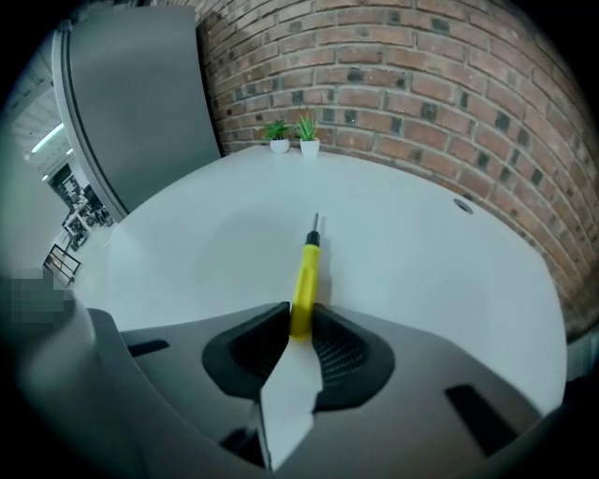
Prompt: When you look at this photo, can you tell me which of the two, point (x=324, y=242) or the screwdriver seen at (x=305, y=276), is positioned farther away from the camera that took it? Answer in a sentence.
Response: Point (x=324, y=242), it's more distant.

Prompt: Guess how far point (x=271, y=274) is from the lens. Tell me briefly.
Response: About 141 millimetres.

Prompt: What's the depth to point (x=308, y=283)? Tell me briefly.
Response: 116 millimetres.

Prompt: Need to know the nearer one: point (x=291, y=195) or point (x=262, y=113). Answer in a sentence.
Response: Point (x=291, y=195) is closer to the camera.

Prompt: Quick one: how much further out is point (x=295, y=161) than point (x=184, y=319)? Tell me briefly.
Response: Around 242 millimetres, I think.

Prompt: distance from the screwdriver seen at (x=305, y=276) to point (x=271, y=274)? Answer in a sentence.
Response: I'd say 41 millimetres.

